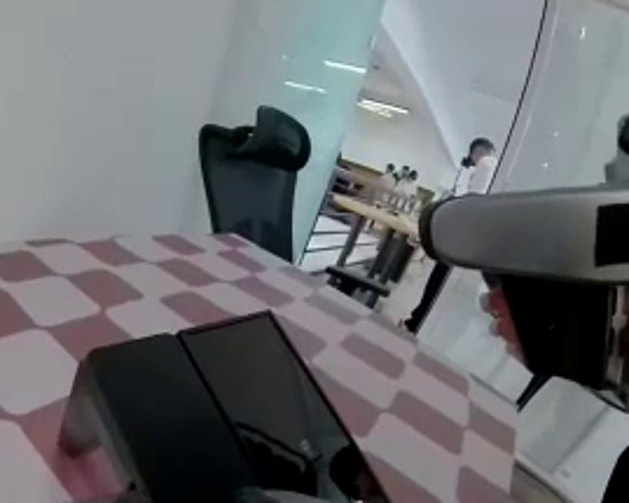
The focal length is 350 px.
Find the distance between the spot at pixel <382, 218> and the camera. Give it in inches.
113.5 in.
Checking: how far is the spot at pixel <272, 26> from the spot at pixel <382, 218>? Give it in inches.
69.3 in.
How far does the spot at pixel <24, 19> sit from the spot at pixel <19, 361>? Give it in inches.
35.9 in.
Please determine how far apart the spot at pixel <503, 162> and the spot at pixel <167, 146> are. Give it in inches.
65.8 in.
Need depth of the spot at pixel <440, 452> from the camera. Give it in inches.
12.3 in.
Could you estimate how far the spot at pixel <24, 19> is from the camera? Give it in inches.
24.3 in.
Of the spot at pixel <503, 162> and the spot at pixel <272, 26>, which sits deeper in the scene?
The spot at pixel <503, 162>.
